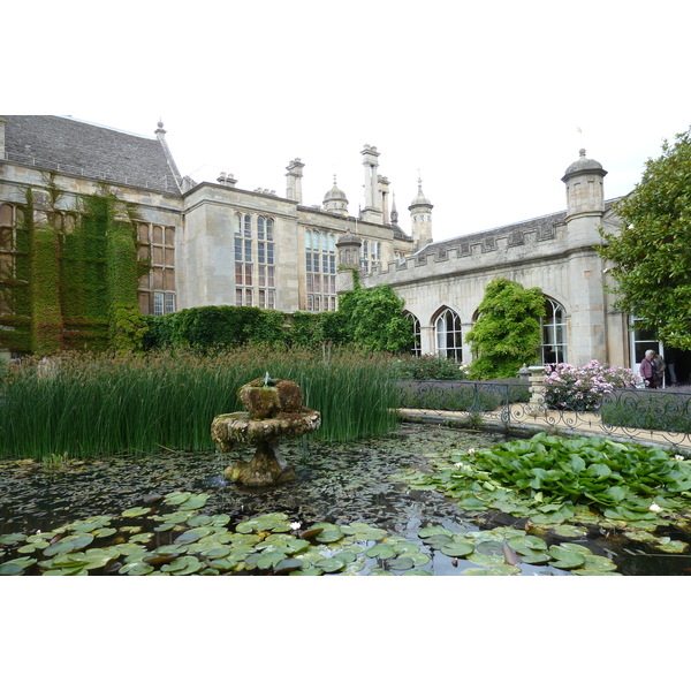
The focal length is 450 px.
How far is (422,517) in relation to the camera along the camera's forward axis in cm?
336

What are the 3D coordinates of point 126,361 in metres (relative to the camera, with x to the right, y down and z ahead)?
(-2.93, 0.21, 6.07)

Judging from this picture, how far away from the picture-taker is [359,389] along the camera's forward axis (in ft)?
21.2

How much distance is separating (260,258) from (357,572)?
20160 millimetres

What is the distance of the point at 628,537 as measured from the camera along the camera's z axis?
2.89 m

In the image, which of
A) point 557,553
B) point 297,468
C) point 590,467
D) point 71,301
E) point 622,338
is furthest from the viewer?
point 71,301

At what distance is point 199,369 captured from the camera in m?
5.92

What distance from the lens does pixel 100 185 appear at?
58.4ft

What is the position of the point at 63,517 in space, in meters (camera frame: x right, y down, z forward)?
(-2.15, 1.31, 3.47)

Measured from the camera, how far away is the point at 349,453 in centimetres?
554

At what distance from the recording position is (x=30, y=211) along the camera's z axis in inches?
643

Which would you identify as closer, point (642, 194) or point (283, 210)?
point (642, 194)

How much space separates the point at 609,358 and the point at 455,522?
32.6 feet

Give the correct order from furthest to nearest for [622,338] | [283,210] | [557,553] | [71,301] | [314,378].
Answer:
[283,210], [71,301], [622,338], [314,378], [557,553]

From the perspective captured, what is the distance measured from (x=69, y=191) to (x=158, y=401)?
51.2 feet

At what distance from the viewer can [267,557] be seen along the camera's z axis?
2609 millimetres

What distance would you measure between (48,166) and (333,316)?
1225 cm

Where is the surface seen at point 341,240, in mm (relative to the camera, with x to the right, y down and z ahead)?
(-161, -4206, 18156)

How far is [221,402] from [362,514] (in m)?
2.93

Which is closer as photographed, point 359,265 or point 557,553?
point 557,553

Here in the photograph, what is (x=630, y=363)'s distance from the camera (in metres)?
11.2

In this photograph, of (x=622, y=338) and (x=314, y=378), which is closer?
(x=314, y=378)

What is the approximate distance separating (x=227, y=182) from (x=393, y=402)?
1893 centimetres
